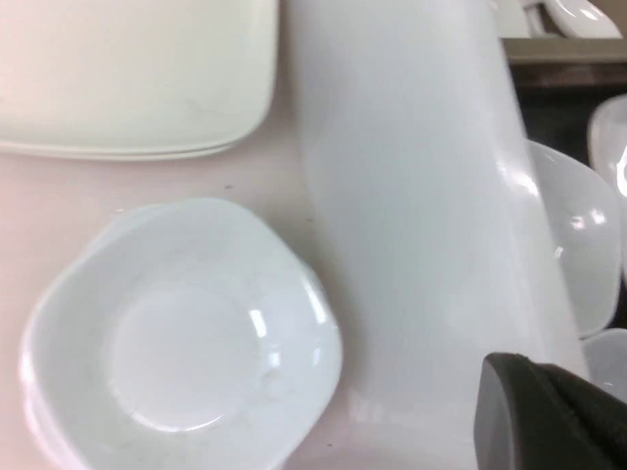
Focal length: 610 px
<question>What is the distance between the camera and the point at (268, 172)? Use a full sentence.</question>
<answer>From the look of it, the point at (268, 172) is 36.4 cm from the camera.</answer>
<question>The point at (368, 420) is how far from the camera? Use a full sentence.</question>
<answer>From the lens, the point at (368, 420) is about 33.4 cm away.</answer>
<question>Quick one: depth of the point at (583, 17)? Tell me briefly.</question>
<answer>The depth at the point at (583, 17) is 44.1 cm.</answer>
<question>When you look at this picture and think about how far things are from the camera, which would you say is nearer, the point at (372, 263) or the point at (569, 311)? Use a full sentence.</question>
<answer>In the comparison between the point at (372, 263) and the point at (569, 311), the closer to the camera is the point at (569, 311).</answer>
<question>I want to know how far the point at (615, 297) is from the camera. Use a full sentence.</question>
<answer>The point at (615, 297) has a depth from the camera of 39.7 cm.</answer>
